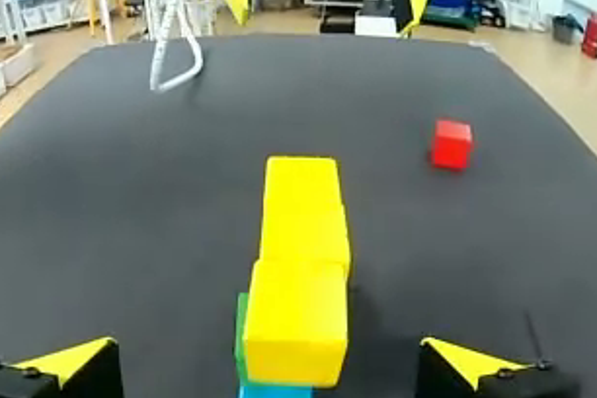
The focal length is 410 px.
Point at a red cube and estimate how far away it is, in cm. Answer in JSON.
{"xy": [451, 147], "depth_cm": 31.6}
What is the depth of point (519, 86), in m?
0.474
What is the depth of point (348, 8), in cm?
341.8
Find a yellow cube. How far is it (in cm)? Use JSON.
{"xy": [295, 342], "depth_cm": 11.2}
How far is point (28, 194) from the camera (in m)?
0.307
